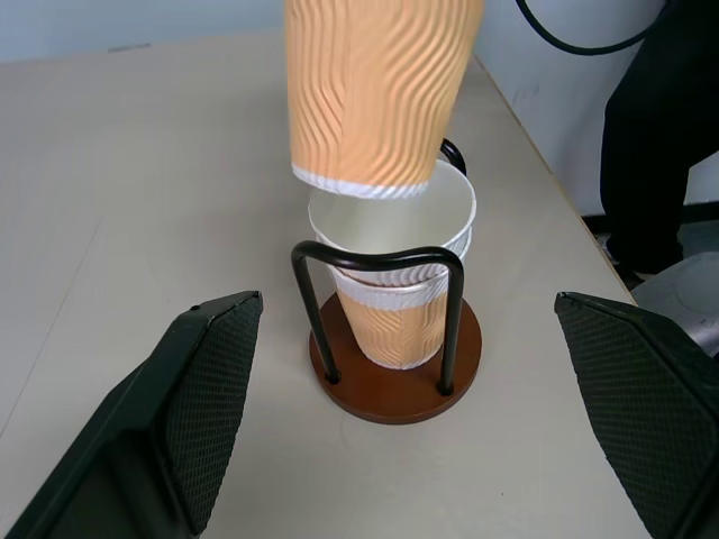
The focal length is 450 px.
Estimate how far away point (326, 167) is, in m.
0.15
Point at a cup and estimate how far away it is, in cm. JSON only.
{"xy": [375, 67], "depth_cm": 12.7}
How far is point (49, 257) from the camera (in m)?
0.35
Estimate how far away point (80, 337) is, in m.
0.30
